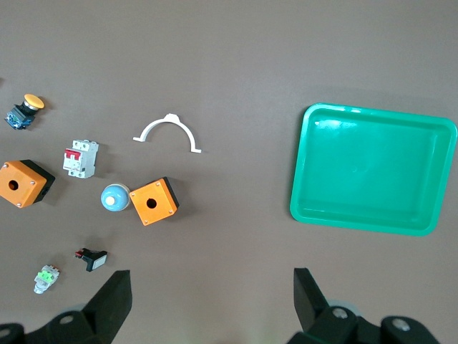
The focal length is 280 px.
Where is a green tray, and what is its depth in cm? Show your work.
Position in the image: (373, 168)
Edge pixels: (365, 229), (381, 109)
Size in the image = √((381 − 365)² + (229 − 109)²) = 121 px
Actual size ≈ 26.4 cm
Distance from the camera = focal length × actual size / size in the image = 280 × 26.4 / 121 = 61.1 cm
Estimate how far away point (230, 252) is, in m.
0.663
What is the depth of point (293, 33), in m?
0.588
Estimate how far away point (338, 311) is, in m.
0.104
